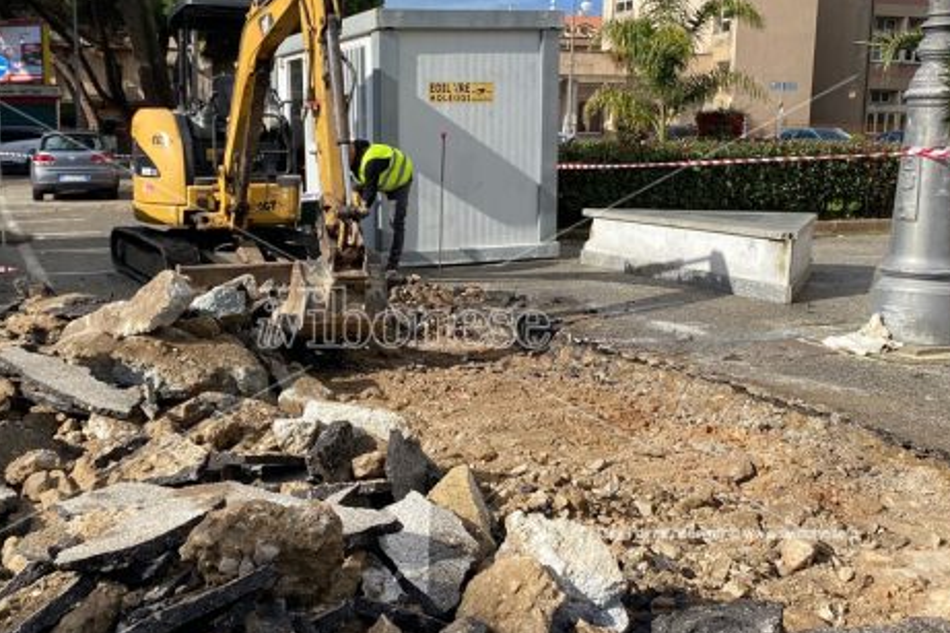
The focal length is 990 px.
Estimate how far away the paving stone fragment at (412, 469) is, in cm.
460.5
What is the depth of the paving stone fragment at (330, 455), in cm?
475.0
